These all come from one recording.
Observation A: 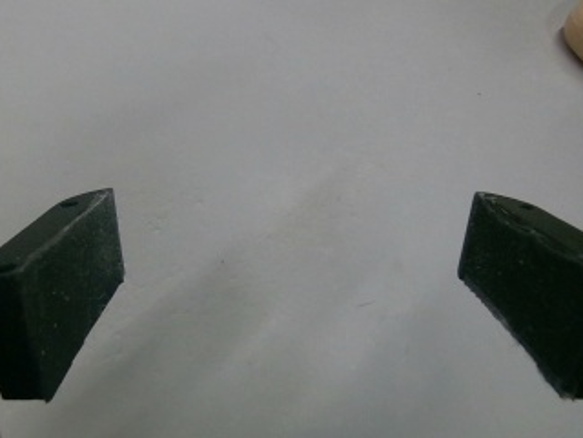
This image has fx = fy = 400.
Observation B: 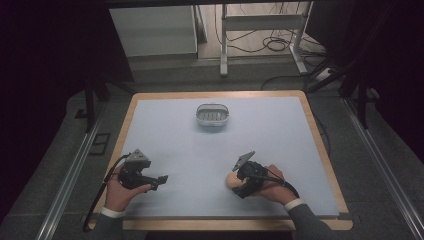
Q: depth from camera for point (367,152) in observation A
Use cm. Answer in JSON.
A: {"value_cm": 17.5}
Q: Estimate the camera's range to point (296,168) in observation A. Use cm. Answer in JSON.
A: {"value_cm": 16.5}
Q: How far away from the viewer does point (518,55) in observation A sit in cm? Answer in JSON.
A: {"value_cm": 22.1}
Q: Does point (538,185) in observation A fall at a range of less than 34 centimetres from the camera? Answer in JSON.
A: {"value": true}
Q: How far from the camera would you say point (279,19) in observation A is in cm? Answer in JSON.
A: {"value_cm": 19.9}
